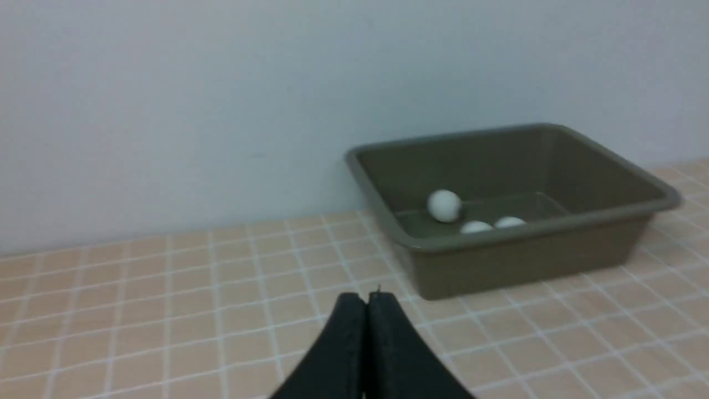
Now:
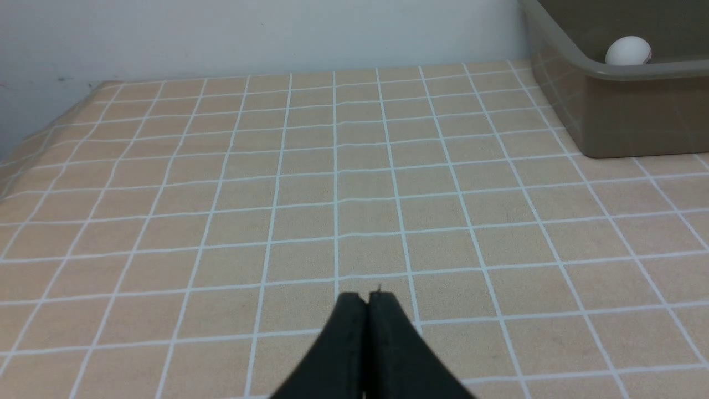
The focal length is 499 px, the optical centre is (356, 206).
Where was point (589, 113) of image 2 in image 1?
[417, 270]
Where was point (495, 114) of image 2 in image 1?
[352, 264]
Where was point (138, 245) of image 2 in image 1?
out of view
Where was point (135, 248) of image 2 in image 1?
out of view
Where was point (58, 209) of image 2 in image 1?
out of view
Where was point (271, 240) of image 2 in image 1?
out of view
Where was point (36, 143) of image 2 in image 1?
out of view
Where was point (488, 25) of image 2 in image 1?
[340, 184]
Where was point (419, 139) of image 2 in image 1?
[291, 294]
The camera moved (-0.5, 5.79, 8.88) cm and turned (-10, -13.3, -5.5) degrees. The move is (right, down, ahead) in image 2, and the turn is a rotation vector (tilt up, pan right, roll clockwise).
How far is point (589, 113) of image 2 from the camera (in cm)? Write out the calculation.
In image 1: (417, 270)
Lens distortion: small
Corrected for the turn = (417, 270) rotated by (10, 13.3, 5.5) degrees = (537, 195)
Parallax in y = 195 − 113 = 82 px
Pixels from centre = 195 − 206 = -11 px
Depth = (focal length × move down − pixels from centre × move ahead) ÷ parallax = (499 × 5.79 − (-11) × 8.88) ÷ 82 = (2889.21 − (-97.68)) ÷ 82 = 2986.89 ÷ 82 = 36.4 cm
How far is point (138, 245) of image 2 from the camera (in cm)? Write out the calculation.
In image 1: out of view, so can't triangulate
Estimated depth ≈ 35.8 cm
